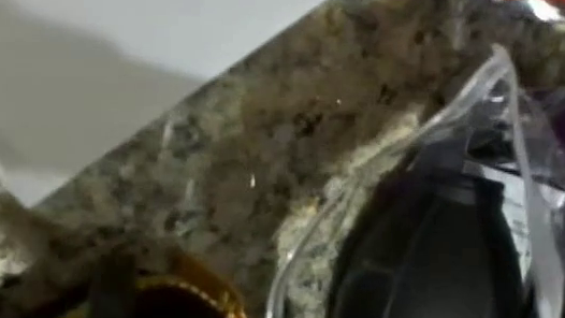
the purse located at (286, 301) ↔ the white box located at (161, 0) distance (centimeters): 12.7
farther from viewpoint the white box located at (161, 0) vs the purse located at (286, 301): purse
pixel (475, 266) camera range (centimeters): 22.3
